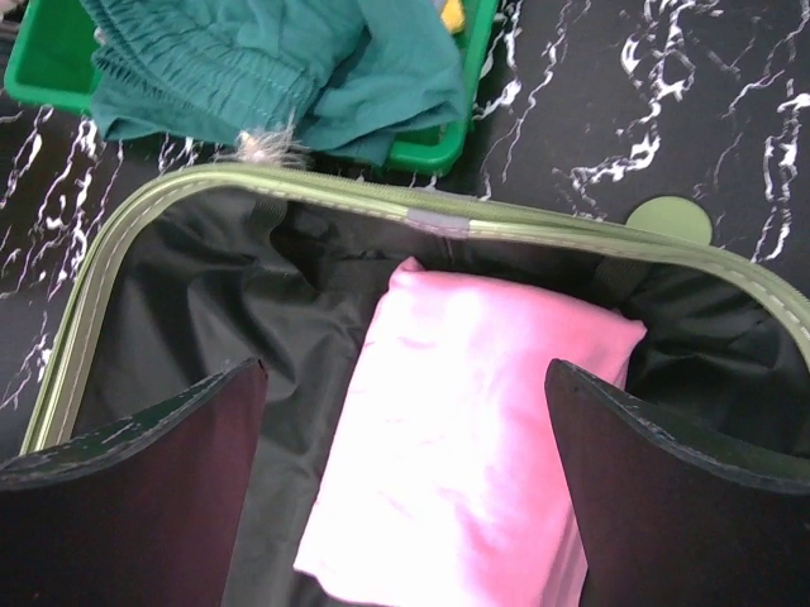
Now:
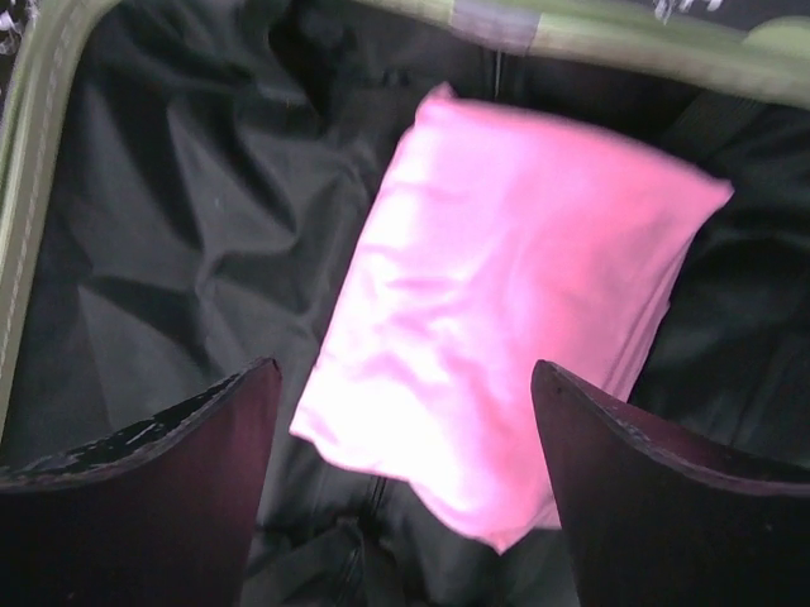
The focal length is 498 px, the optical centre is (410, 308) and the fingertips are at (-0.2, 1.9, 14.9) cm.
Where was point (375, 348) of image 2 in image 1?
[368, 482]
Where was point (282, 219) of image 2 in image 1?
[283, 371]
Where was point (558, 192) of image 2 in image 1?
[510, 336]
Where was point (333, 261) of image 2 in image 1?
[328, 405]
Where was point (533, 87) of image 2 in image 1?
[478, 260]
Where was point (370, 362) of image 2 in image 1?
[364, 495]
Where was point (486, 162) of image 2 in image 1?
[449, 316]
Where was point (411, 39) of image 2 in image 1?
[380, 231]
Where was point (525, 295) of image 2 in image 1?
[495, 424]
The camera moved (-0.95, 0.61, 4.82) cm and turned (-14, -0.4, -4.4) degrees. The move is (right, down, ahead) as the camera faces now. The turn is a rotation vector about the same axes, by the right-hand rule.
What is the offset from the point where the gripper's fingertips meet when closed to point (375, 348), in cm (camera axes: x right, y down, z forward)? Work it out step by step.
Match in image 1: (368, 482)
Lens distortion: small
Without the rotation = (368, 482) rotated by (14, 0.4, 4.4) degrees = (366, 351)
Disparity in x = 366 - 375 = -9 px, too small to triangulate
Estimated depth ~ 28.2 cm
Right of the camera = (x - centre x) * depth / focal length = (375 - 410) * 28.2 / 498 = -2.0 cm
Down from the camera = (y - centre y) * depth / focal length = (348 - 308) * 28.2 / 498 = 2.3 cm
Offset = (right, down, depth) - fingertips = (-2.0, 2.3, 28.2) - (-0.2, 1.9, 14.9) = (-1.8, 0.4, 13.3) cm
Between the fingers? no
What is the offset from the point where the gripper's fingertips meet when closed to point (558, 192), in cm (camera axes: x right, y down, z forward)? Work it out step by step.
Match in image 1: (510, 336)
Lens distortion: small
Without the rotation = (510, 336) rotated by (14, 0.4, 4.4) degrees = (517, 221)
Disparity in x = 517 - 558 = -41 px
Pixels from centre = 517 - 410 = 107 px
Depth = (focal length * move right - pixels from centre * move ahead) / disparity = (498 * (-0.95) - 107 * 4.82) / (-41) = (-473.1 - 515.74) / (-41) = -988.84 / (-41) = 24.1 cm
Right of the camera = (x - centre x) * depth / focal length = (558 - 410) * 24.1 / 498 = 7.2 cm
Down from the camera = (y - centre y) * depth / focal length = (192 - 308) * 24.1 / 498 = -5.6 cm
Offset = (right, down, depth) - fingertips = (7.2, -5.6, 24.1) - (-0.2, 1.9, 14.9) = (7.4, -7.5, 9.2) cm
Between the fingers? no
